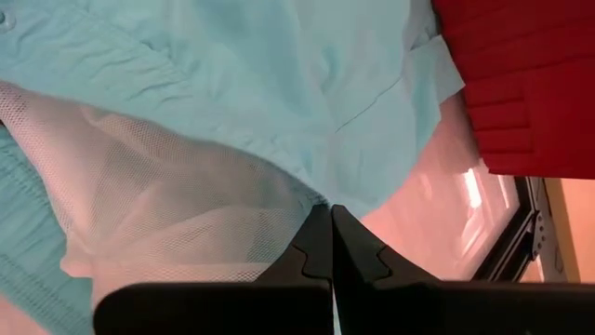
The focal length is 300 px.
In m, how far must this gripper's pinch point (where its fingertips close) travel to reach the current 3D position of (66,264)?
0.14

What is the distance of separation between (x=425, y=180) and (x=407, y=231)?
0.07 m

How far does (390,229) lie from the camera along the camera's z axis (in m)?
0.31

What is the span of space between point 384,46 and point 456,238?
0.858ft

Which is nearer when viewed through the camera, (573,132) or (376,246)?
(376,246)

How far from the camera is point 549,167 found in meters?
0.34

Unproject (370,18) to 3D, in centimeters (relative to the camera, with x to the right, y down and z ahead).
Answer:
(6.7, -14.0, 28.0)

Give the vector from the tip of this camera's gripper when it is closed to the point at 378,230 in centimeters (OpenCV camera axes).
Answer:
(7.0, 4.3, 19.5)

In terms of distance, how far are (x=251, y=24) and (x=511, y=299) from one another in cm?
20.7

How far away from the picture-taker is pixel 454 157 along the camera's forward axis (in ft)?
1.27

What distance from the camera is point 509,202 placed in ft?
1.60

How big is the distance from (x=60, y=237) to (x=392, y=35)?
0.31m

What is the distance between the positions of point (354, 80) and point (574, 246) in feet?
2.19

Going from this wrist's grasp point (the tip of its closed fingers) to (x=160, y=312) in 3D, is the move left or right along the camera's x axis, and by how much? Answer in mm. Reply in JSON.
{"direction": "left", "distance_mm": 27}

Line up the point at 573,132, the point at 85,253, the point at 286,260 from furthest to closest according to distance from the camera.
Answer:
the point at 573,132, the point at 85,253, the point at 286,260

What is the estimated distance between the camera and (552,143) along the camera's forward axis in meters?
0.32

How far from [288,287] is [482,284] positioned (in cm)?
2.3

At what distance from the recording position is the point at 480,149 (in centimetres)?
39.4

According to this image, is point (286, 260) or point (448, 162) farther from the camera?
point (448, 162)

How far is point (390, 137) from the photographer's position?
11.70 inches

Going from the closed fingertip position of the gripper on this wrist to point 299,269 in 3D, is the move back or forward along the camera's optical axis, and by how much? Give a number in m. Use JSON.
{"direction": "back", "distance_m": 0.047}

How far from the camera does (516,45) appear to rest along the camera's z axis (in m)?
0.30

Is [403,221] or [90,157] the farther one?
[403,221]

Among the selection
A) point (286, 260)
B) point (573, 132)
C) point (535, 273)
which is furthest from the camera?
point (535, 273)

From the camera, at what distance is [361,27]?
274 mm

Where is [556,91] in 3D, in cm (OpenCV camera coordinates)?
(25.3, -7.6, 29.4)

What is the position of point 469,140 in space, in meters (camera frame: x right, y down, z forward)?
(0.233, -0.039, 0.408)
